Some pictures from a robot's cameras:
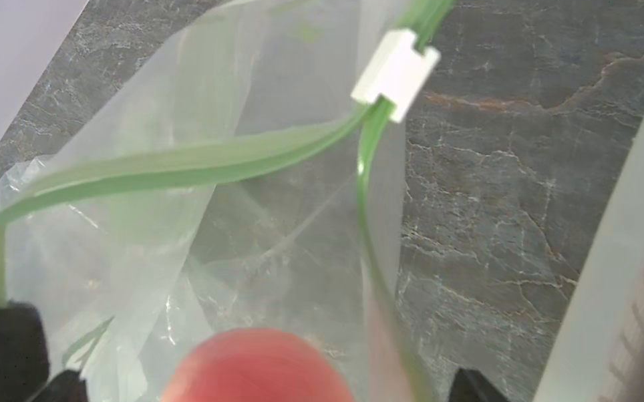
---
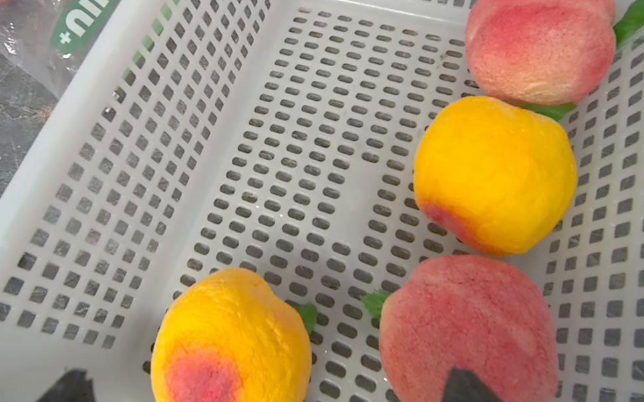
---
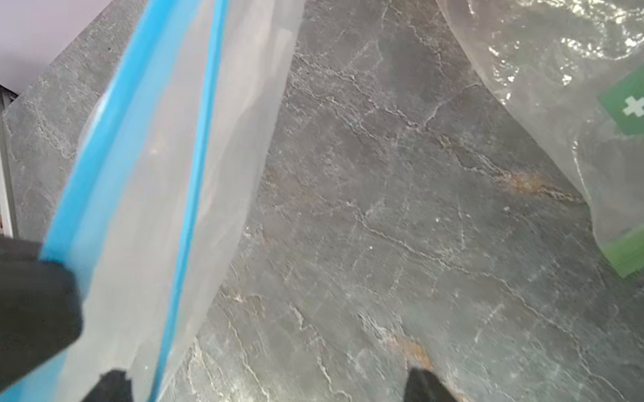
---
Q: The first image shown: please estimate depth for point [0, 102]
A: about 481 mm
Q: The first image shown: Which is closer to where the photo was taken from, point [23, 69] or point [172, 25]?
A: point [172, 25]
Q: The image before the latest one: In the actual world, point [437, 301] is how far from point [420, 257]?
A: about 70 mm
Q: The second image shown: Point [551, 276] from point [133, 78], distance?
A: about 233 mm
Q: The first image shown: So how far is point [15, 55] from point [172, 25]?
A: about 225 mm
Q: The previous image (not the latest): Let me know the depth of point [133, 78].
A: about 222 mm
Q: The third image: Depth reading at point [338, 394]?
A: about 255 mm
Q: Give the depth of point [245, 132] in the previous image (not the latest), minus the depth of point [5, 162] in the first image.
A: -144 mm
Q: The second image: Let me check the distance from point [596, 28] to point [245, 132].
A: about 202 mm
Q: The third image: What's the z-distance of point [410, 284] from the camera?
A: about 258 mm
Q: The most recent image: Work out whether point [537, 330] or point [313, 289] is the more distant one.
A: point [313, 289]
